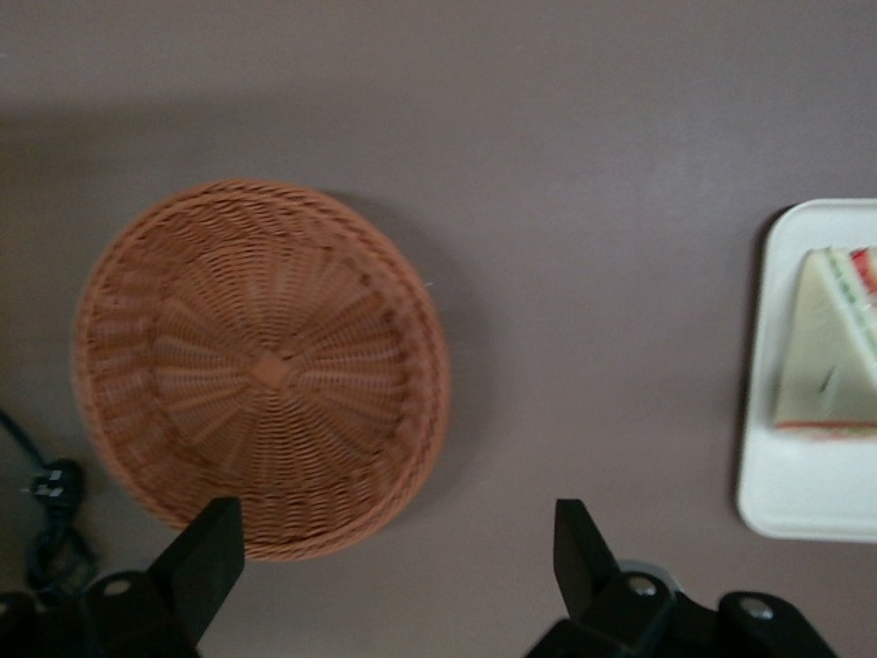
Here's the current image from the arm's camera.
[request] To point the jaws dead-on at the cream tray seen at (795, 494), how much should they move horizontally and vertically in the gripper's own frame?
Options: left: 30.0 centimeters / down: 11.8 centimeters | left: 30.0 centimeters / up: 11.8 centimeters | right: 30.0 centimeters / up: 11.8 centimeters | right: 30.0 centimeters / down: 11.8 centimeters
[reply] right: 30.0 centimeters / down: 11.8 centimeters
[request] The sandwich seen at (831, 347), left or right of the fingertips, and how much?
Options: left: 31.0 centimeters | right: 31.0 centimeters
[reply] right: 31.0 centimeters
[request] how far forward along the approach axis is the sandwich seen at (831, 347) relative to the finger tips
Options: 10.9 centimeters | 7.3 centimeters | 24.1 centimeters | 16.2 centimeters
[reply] 24.1 centimeters
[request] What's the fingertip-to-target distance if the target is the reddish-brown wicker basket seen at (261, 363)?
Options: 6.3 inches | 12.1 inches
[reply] 12.1 inches
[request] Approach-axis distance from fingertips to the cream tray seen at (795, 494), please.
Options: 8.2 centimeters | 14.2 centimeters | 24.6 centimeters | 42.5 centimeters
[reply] 24.6 centimeters
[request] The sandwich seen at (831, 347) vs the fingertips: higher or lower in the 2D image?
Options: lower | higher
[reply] higher
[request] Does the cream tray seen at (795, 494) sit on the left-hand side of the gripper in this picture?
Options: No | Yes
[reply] No
